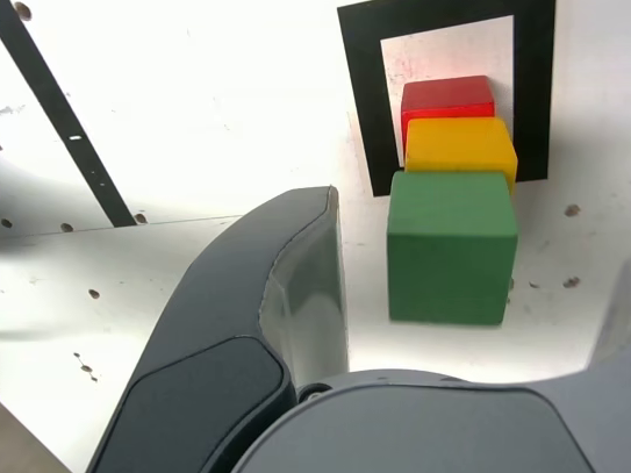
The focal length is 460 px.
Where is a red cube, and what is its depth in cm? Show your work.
Position in the image: (453, 98)
Edge pixels: (401, 117), (493, 106)
Apparent size = sqrt((493 - 401)^2 + (117 - 106)^2) = 93 px
Physical size ≈ 3.9 cm
Distance from the camera = focal length * physical size / apparent size = 460 * 3.9 / 93 = 19.3 cm
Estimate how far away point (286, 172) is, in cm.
27.4
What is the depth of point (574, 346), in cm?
32.1
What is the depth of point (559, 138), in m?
0.23
